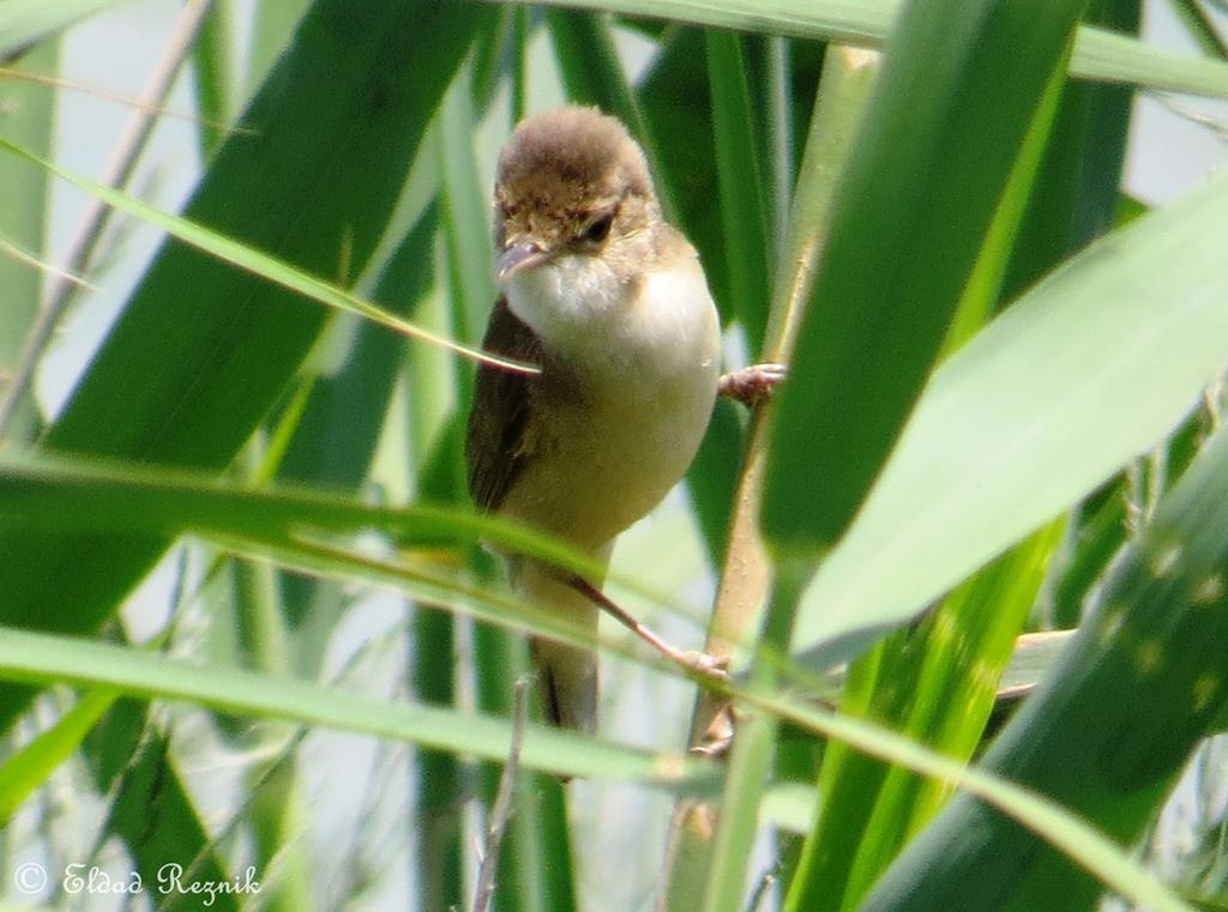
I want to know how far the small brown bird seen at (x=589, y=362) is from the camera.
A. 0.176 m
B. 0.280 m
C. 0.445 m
C.
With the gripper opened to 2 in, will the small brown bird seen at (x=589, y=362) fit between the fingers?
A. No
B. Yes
B.
